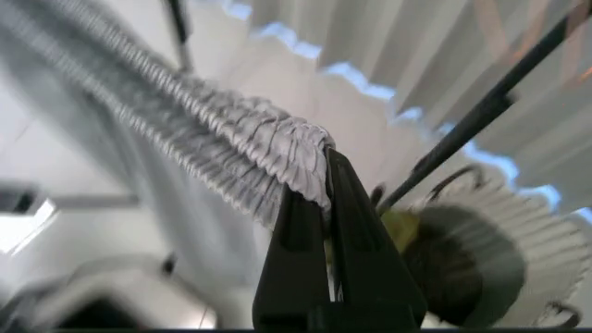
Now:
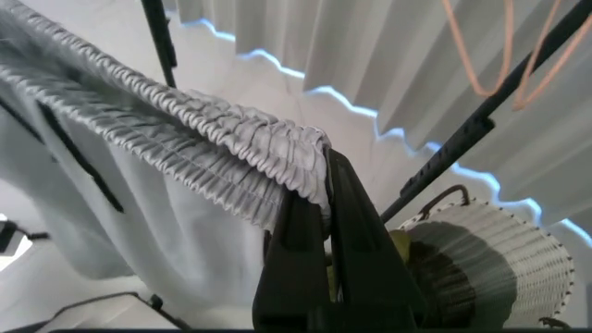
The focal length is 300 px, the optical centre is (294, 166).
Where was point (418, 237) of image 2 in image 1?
[426, 219]
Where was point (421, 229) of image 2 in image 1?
[429, 212]
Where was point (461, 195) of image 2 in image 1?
[473, 178]
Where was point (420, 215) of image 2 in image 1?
[430, 196]
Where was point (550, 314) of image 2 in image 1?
[560, 299]
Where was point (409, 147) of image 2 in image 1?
[426, 127]
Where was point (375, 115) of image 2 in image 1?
[390, 95]
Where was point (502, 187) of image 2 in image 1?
[519, 172]
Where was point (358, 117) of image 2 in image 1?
[373, 96]
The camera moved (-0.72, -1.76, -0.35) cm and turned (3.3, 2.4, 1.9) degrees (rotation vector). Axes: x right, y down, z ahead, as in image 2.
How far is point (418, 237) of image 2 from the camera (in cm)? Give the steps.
Same point in image 1: (426, 219)
Lens distortion: small
Corrected for the turn = (426, 219) rotated by (-3.3, -2.4, -1.9) degrees = (415, 232)
Disparity in y = 232 - 237 = -5 px, too small to triangulate
Estimated depth: about 94.7 cm
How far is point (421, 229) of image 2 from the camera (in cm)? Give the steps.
Same point in image 1: (429, 212)
Lens distortion: small
Corrected for the turn = (429, 212) rotated by (-3.3, -2.4, -1.9) degrees = (417, 225)
Disparity in x = 417 - 421 = -4 px, too small to triangulate
Estimated depth: about 88.4 cm
